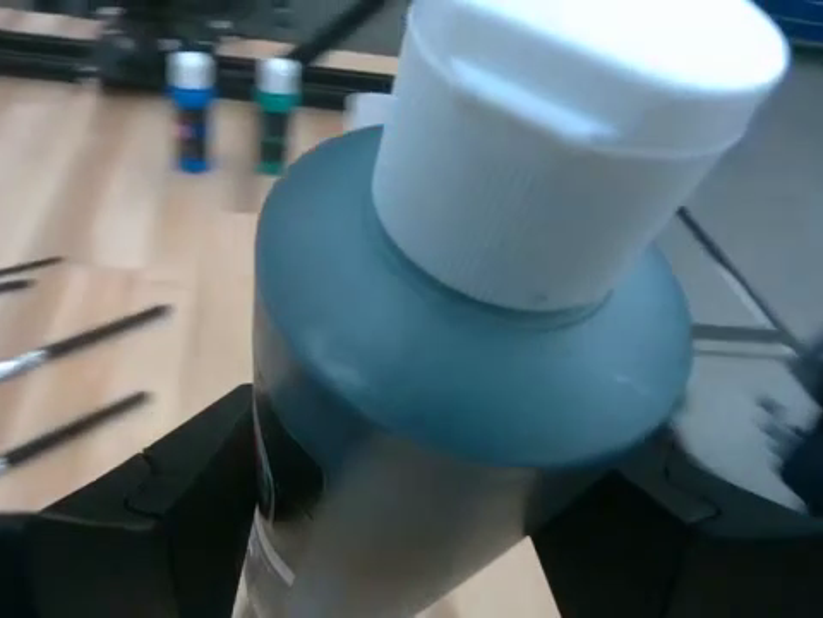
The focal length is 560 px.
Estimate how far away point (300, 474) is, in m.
0.066
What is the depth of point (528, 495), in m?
0.056
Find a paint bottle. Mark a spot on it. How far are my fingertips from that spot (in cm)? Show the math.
Where the fingertips would meet: pixel (397, 411), depth ≈ 11.0 cm
Paint bottle: pixel (192, 71), depth ≈ 45.1 cm
Ahead = object depth - fingertip depth = 45.1 - 11.0 = 34.1 cm
Right of the fingertips ≈ -13.5 cm
Down from the fingertips ≈ -21.7 cm
Total distance = √(ahead² + right² + down²) = √(34.1² + (-13.5)² + (-21.7)²) = 42.6 cm
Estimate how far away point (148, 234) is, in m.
0.443
